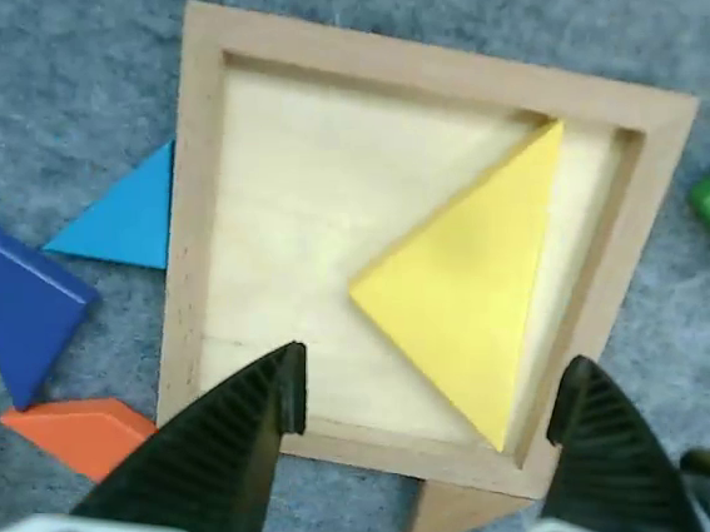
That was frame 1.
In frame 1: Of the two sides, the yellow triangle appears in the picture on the right.
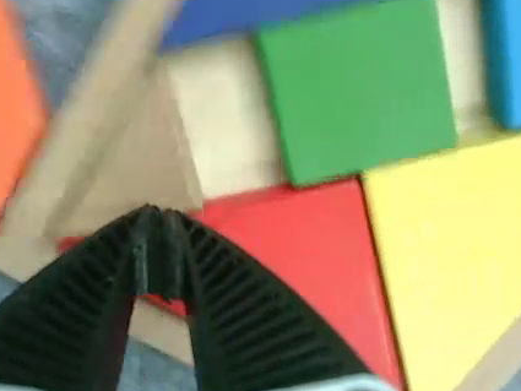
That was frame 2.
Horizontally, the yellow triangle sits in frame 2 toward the right.
